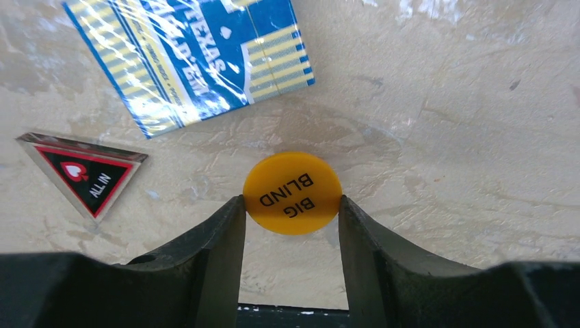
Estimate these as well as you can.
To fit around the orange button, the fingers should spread forty-seven millimetres.
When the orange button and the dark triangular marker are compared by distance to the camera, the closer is the orange button.
